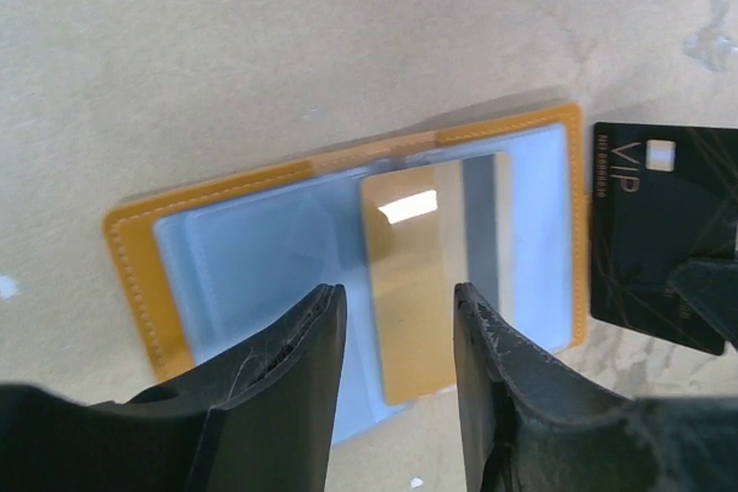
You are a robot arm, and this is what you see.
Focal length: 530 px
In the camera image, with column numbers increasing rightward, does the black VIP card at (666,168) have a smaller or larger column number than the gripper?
larger
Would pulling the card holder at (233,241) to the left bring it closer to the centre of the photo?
no
